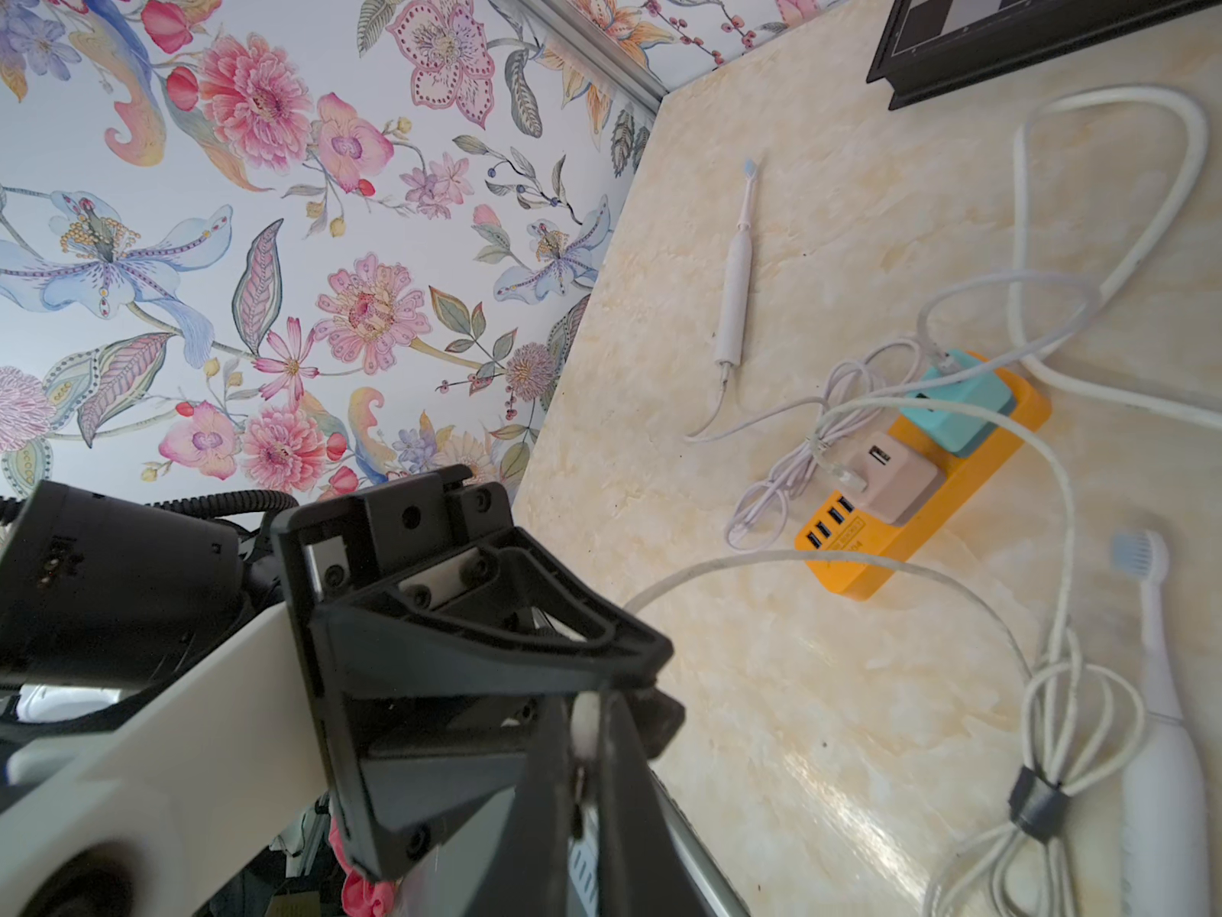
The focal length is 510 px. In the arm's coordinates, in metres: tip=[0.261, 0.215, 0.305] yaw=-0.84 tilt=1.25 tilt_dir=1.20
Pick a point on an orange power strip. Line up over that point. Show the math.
Orange power strip: at (945, 502)
Spot straight below the gripper: (1082, 764)
Error right in the picture ~ -0.011 m
Error up in the picture ~ 0.124 m
Picture right, in the arm's axes = (cos(yaw), sin(yaw)) = (cos(-0.84), sin(-0.84)) = (0.667, -0.745)
Picture up, in the arm's axes = (-sin(yaw), cos(yaw)) = (0.745, 0.667)
Move = error right * picture right + error up * picture up = -0.011 * (0.667, -0.745) + 0.124 * (0.745, 0.667) = (0.085, 0.091) m
Target = tip + move = (0.261, 0.215) + (0.085, 0.091) = (0.346, 0.306) m
Distance to move = sqrt(0.085**2 + 0.091**2) = 0.125 m
Lined up already (within 0.02 m)? 0.125 >= 0.02, so no
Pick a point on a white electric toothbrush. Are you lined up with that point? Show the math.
White electric toothbrush: at (1158, 763)
Spot straight below the gripper: (1082, 764)
Error right in the picture ~ 0.028 m
Error up in the picture ~ 0.000 m
Picture right, in the arm's axes = (cos(yaw), sin(yaw)) = (cos(-0.84), sin(-0.84)) = (0.667, -0.745)
Picture up, in the arm's axes = (-sin(yaw), cos(yaw)) = (0.745, 0.667)
Move = error right * picture right + error up * picture up = 0.028 * (0.667, -0.745) + 0.000 * (0.745, 0.667) = (0.019, -0.021) m
Target = tip + move = (0.261, 0.215) + (0.019, -0.021) = (0.280, 0.194) m
Distance to move = sqrt(0.019**2 + (-0.021)**2) = 0.028 m
Lined up (within 0.02 m)? 0.028 >= 0.02, so no
